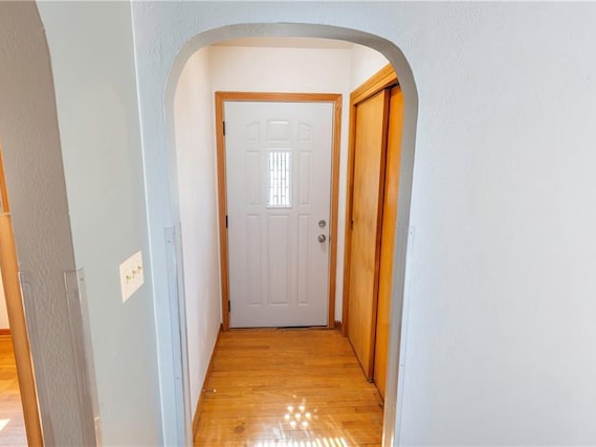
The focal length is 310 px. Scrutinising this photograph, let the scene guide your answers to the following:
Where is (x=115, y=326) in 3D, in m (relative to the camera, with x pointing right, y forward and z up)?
(-0.54, 0.89, -0.30)

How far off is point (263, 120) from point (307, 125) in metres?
0.36

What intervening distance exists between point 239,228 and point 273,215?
0.32 metres

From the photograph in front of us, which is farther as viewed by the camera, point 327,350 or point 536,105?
point 327,350

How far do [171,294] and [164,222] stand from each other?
28 centimetres

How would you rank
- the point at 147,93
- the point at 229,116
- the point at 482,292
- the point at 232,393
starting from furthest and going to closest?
1. the point at 229,116
2. the point at 232,393
3. the point at 482,292
4. the point at 147,93

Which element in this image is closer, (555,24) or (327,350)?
(555,24)

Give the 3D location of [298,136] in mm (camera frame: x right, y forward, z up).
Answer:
(-4, 2525, 711)

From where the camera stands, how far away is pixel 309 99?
8.06 feet

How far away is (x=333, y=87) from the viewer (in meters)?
2.46

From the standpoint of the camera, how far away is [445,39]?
3.49ft

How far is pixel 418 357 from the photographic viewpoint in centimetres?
127

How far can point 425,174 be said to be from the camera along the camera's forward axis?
1139 millimetres

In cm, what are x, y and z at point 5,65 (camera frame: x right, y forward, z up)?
(-61, 62, 33)

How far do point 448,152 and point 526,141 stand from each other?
28 cm

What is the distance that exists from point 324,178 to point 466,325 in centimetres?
163

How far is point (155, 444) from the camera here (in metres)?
1.19

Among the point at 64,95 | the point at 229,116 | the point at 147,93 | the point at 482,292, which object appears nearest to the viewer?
the point at 64,95

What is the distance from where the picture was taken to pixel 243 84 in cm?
239

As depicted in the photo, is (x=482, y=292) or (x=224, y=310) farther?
(x=224, y=310)

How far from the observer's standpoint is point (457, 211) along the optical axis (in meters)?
1.18

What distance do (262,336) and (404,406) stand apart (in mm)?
1590

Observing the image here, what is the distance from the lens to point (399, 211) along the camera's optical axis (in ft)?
4.04
